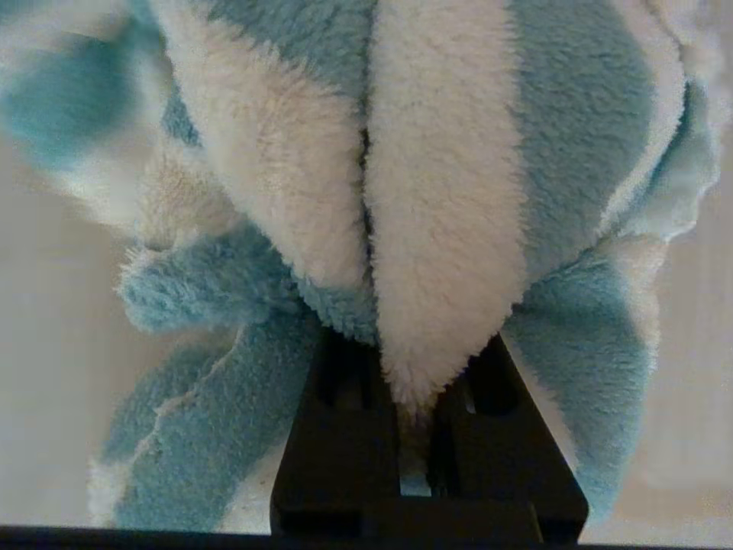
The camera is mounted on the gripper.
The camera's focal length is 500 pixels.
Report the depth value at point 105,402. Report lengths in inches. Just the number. 7.5
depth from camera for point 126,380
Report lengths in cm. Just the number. 19.0
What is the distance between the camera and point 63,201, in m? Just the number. 0.181
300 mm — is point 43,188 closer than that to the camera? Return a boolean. true
